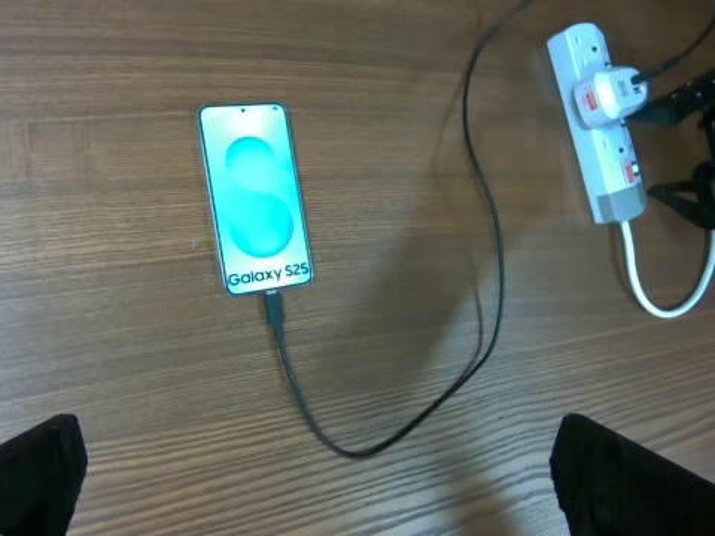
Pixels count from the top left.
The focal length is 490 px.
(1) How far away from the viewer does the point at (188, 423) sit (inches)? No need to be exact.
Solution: 14 inches
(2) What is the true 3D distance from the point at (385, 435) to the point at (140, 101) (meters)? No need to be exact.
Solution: 0.33 meters
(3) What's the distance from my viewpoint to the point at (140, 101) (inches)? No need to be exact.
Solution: 14 inches
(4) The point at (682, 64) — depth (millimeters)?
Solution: 617 millimeters
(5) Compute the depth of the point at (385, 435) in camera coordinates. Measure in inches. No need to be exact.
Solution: 16 inches
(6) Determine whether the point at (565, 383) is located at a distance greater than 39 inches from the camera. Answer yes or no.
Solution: no
